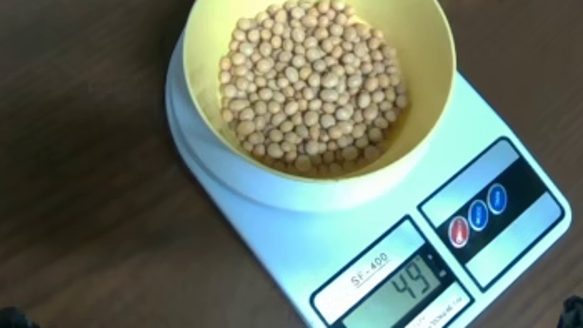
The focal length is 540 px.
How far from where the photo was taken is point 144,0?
329 millimetres

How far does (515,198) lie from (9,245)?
10.51 inches

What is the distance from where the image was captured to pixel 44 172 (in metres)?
0.29

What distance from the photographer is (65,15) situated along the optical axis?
323 mm

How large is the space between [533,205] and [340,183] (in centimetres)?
12.4

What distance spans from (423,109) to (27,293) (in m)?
0.22

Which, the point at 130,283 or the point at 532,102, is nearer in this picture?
the point at 130,283

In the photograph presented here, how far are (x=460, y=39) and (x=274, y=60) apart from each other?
138mm

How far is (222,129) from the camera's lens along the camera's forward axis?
256 mm

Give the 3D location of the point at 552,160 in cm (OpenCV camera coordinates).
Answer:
(15.5, -0.2, 31.8)

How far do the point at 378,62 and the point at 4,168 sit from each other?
0.680ft

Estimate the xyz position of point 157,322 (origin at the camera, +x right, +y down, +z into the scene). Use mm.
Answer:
(-67, 79, 275)

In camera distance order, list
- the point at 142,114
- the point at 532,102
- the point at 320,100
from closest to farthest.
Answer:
the point at 320,100 < the point at 142,114 < the point at 532,102

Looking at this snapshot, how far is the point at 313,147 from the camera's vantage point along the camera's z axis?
0.849 ft

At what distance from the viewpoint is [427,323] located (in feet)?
0.88

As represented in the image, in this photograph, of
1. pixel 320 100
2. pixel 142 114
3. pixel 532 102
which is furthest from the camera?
pixel 532 102

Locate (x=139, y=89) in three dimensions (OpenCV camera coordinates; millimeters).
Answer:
(-88, -43, 312)

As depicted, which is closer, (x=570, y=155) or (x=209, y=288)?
(x=209, y=288)

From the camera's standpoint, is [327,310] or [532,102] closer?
[327,310]

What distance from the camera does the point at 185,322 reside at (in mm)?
276

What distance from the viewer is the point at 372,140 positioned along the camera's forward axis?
0.26 m

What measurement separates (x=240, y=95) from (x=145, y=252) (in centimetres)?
9.7

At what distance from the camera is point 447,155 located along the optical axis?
0.29 meters
